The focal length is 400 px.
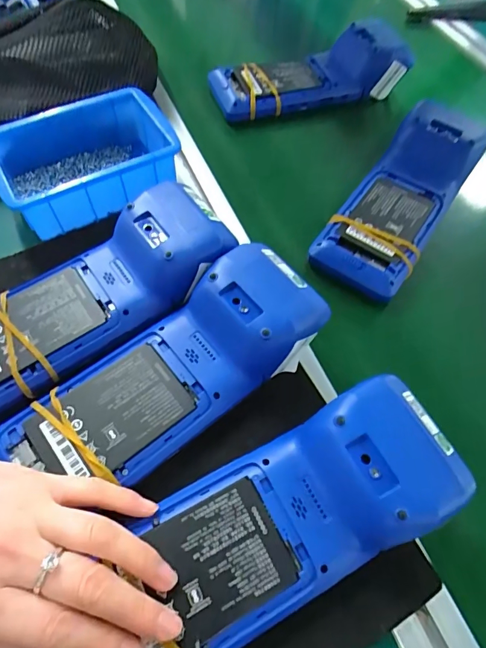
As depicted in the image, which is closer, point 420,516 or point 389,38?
point 420,516

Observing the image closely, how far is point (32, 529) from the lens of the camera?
18.8cm

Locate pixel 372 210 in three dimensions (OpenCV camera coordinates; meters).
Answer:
(0.116, -0.102, 0.363)

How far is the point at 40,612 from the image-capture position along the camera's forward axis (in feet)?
0.575

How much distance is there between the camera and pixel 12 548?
7.08 inches

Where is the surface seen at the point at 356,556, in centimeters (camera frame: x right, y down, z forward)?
(6.2, 12.7, 22.1)

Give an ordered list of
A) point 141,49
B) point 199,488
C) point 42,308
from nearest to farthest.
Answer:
point 199,488, point 42,308, point 141,49

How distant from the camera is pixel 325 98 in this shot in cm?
47.4

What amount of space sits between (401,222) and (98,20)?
1.174 feet

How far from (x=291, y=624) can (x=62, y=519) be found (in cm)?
13.0

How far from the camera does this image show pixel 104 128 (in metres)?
0.377

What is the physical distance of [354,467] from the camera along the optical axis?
217mm

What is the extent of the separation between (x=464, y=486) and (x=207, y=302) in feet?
0.600

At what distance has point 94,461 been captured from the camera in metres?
0.233

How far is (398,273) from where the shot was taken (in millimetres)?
334

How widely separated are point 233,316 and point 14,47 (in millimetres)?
315

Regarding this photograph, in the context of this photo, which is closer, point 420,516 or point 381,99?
point 420,516

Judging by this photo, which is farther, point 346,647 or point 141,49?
point 141,49

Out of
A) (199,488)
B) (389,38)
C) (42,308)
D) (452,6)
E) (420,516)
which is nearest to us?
(420,516)

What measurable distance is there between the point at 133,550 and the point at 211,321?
0.140 meters

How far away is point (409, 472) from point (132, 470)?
157 mm

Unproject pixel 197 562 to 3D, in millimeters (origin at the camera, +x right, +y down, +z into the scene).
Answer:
(-24, 127, 215)

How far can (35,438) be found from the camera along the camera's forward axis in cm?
24.3
